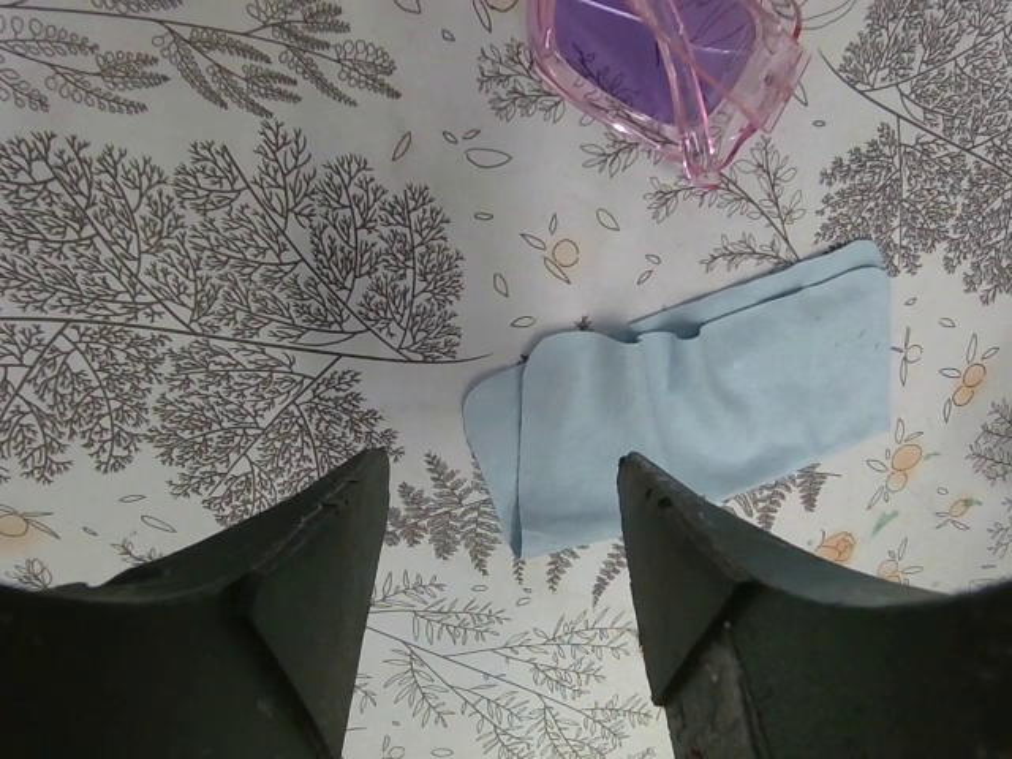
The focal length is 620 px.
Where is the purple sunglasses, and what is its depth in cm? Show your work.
Pixel: (680, 64)
Edge pixels: (562, 94), (792, 94)
Size in the image = 792 - 562 = 230 px
Physical size ≈ 5.6 cm
Depth = focal length × physical size / size in the image = 620 × 5.6 / 230 = 15.1 cm
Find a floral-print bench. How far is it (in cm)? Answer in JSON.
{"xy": [206, 317], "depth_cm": 14.8}
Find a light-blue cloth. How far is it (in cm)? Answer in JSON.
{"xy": [696, 404], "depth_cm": 19.0}
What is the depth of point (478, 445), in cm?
17.9
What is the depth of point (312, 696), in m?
0.09
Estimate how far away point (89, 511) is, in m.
0.16
